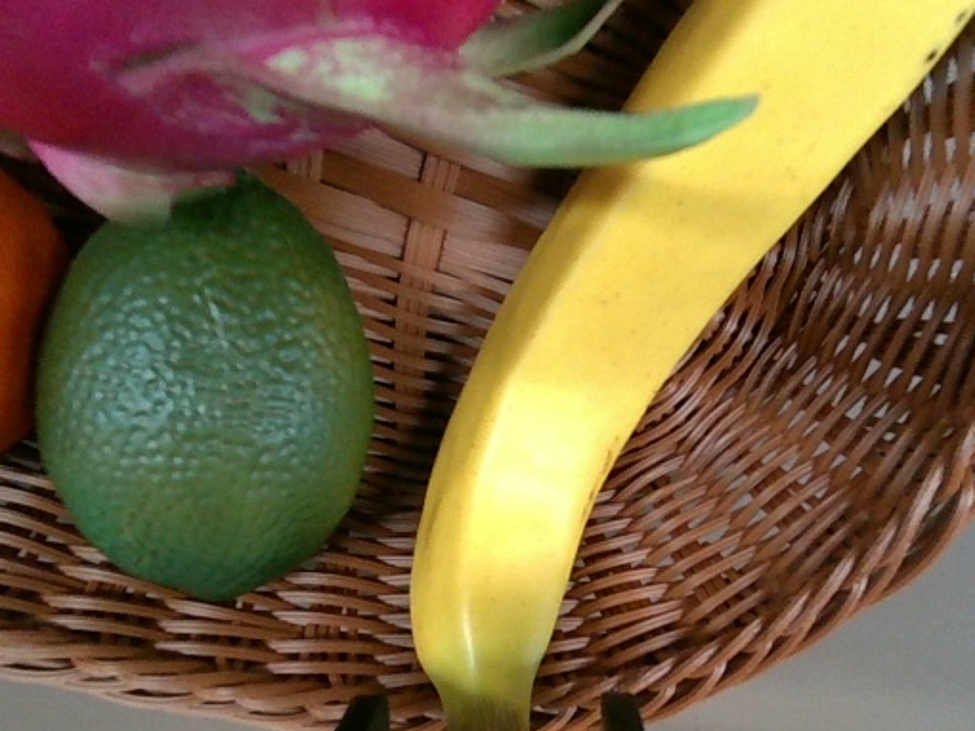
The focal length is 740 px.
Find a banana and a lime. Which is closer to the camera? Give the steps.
Banana: at (599, 366), depth ≈ 14.8 cm
Lime: at (205, 395), depth ≈ 12.6 cm
Compare the depths: 12.6 < 14.8
Answer: lime
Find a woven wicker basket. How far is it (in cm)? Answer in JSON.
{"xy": [845, 383], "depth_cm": 17.1}
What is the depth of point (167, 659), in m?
0.165
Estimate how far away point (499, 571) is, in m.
0.153
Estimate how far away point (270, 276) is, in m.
0.129
